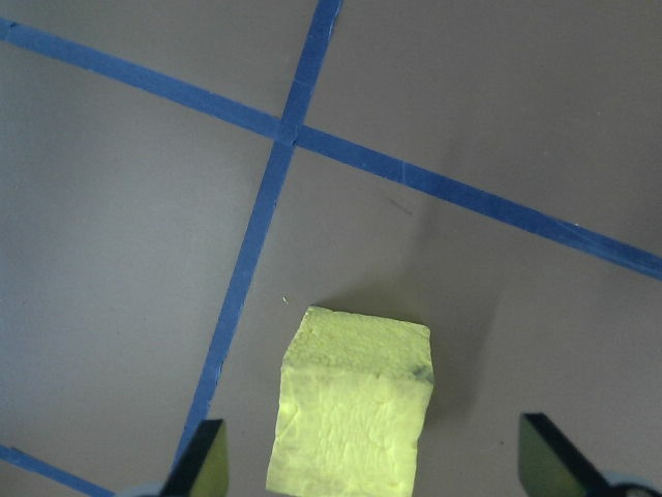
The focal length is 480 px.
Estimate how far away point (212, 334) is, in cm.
24.8
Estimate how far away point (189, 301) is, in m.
0.245
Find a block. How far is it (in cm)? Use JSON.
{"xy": [353, 413], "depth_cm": 18.2}
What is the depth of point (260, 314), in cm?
24.1
